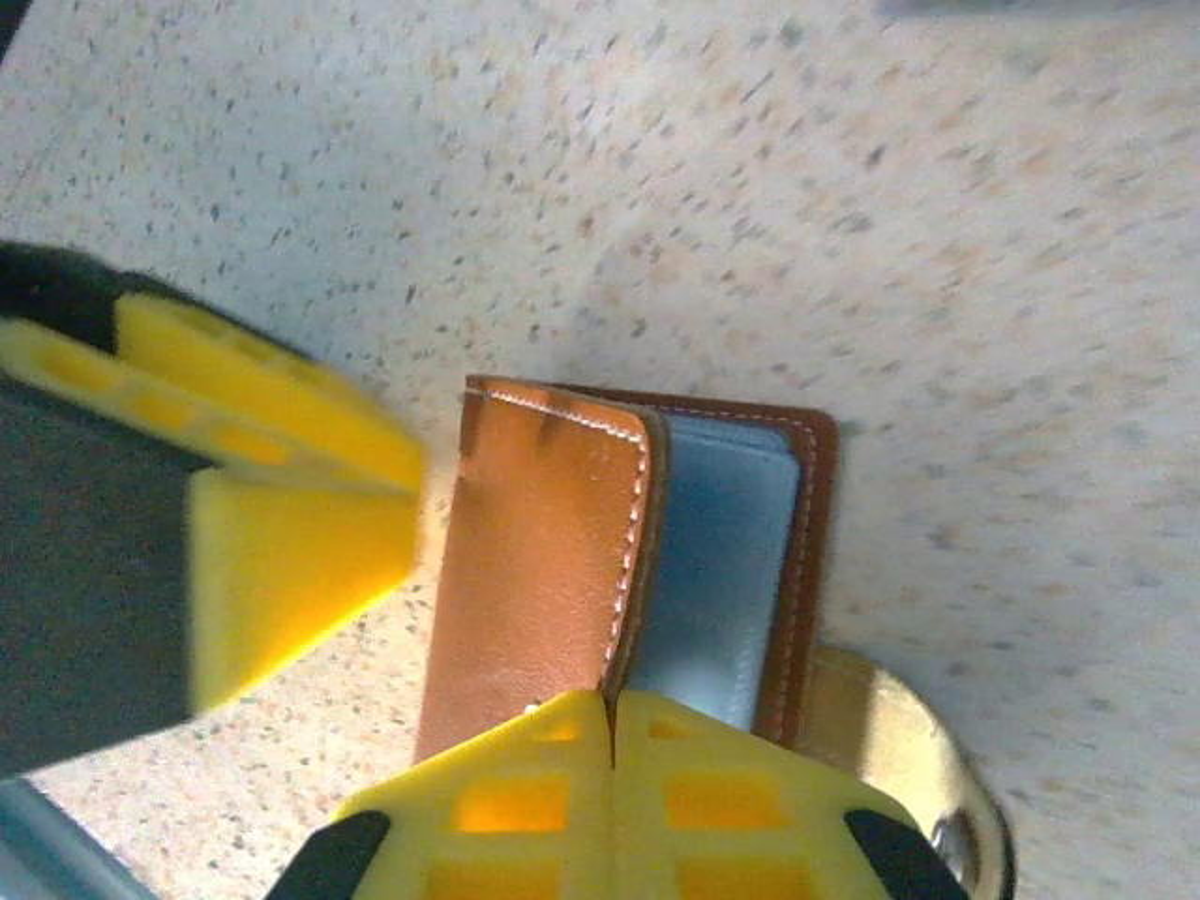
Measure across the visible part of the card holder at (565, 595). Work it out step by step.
Actual size ≈ 7.7 cm
Opposite edges: (443, 567), (817, 604)
Size in pixels = sqrt((817 - 443)^2 + (604 - 567)^2) = 376 px
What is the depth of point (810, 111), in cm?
13.5
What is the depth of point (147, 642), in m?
0.092
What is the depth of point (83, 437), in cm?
8.3
